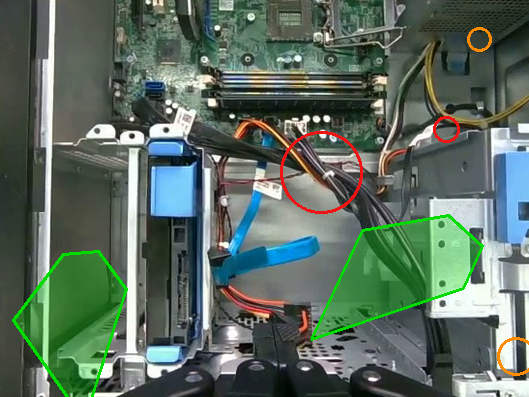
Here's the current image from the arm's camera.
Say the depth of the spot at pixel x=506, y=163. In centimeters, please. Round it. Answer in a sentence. I'd estimate 19 cm.
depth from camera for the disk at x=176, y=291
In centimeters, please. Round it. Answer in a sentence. It's roughly 20 cm from the lens.
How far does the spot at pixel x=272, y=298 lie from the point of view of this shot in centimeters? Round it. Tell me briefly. 36 cm or so.
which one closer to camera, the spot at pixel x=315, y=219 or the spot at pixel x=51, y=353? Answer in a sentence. The spot at pixel x=51, y=353 is closest.
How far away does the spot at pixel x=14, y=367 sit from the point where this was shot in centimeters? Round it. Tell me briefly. Roughly 18 cm from the viewpoint.
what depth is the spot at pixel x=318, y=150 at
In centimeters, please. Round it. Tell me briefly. Depth: 35 cm.
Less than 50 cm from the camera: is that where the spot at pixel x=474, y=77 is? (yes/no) Yes.
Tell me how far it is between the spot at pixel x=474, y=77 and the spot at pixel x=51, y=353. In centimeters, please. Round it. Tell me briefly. Approximately 40 cm.
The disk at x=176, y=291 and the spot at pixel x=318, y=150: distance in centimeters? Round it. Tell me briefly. ~20 cm
